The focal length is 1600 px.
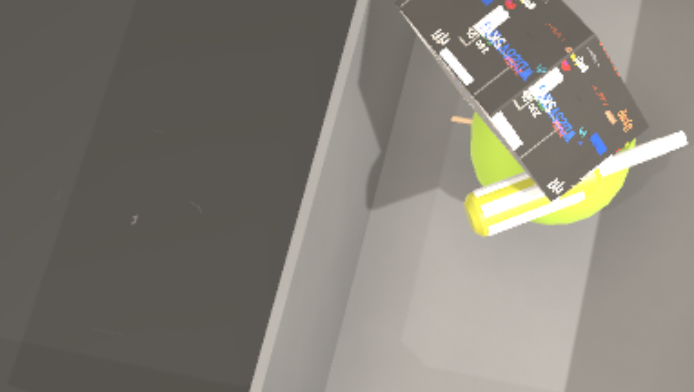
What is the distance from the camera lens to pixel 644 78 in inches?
30.02

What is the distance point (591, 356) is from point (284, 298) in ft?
0.55

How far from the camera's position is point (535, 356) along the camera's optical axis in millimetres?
722

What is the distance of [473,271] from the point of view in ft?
2.43

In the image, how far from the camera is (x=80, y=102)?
80.1 cm

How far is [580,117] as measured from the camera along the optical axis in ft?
2.03

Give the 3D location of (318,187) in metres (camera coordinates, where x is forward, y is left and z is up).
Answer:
(0.642, 0.011, 0.003)

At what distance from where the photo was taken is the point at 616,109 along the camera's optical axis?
0.63 meters

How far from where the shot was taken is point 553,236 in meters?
0.74

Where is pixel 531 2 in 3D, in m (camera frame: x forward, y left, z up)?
(0.617, -0.072, 0.075)

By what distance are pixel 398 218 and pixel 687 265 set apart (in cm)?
13.7

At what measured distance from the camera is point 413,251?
2.453 ft
